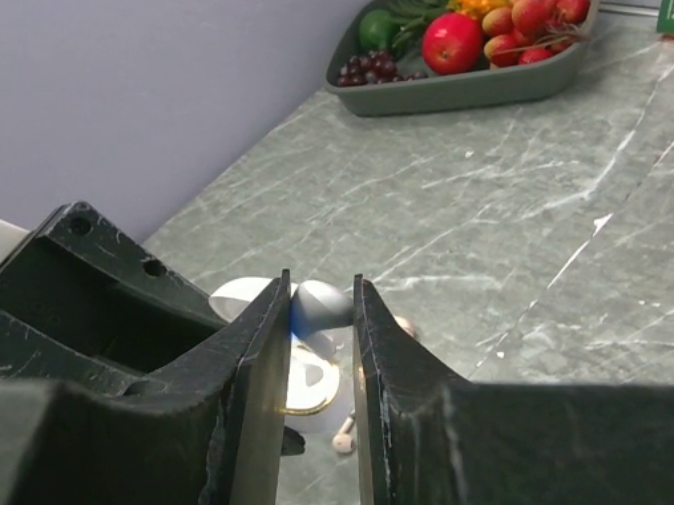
the spot at 633,336 distance from lens: 16.3 inches
measured distance the spot at 108,330 to the spot at 537,89: 21.5 inches
camera range to the spot at 40,65: 24.7 inches
the spot at 108,330 z-depth: 8.5 inches
the spot at 537,89 distance to camera: 23.4 inches
